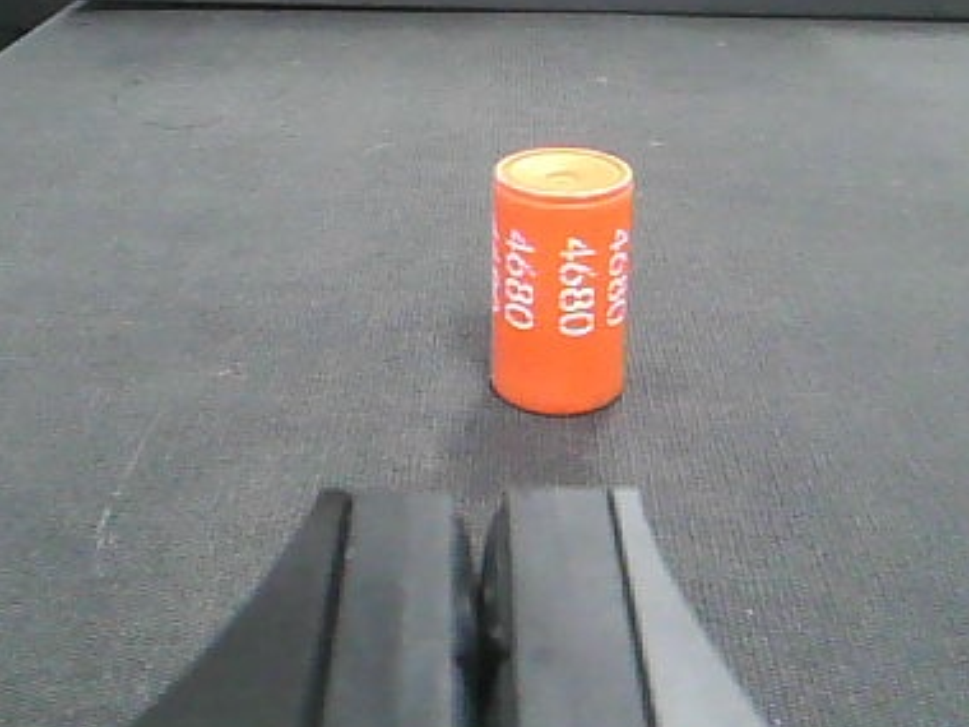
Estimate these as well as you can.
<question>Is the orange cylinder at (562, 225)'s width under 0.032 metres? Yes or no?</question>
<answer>no</answer>
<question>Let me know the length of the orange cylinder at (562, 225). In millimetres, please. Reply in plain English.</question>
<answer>Tip to tip, the orange cylinder at (562, 225) measures about 88 millimetres.</answer>
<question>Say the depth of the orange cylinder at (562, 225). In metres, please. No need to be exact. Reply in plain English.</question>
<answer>The range from the camera to the orange cylinder at (562, 225) is 0.40 metres.</answer>
